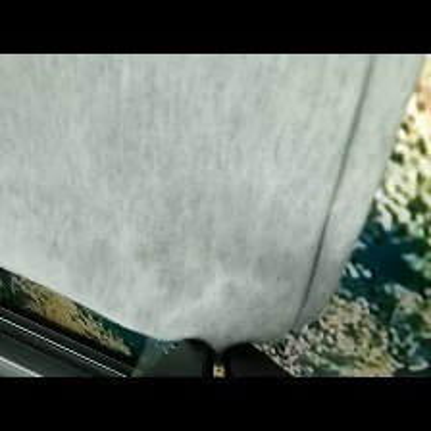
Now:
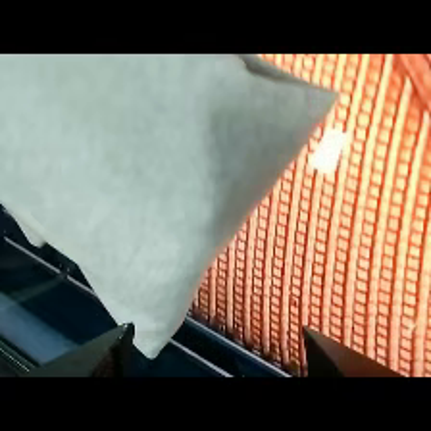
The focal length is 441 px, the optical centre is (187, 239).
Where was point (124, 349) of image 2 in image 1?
on the gripper
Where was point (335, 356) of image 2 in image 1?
on the gripper
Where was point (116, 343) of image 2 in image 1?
on the gripper
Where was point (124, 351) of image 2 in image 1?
on the gripper
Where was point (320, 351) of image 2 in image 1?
on the gripper
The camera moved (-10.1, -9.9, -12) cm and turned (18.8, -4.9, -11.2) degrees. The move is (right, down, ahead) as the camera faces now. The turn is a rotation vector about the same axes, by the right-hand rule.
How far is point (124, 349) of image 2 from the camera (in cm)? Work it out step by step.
Same point in image 1: it moves with the camera, so can't triangulate
Estimated depth ≈ 18.0 cm
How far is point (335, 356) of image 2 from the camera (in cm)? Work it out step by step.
Same point in image 1: it moves with the camera, so can't triangulate
Estimated depth ≈ 15.5 cm
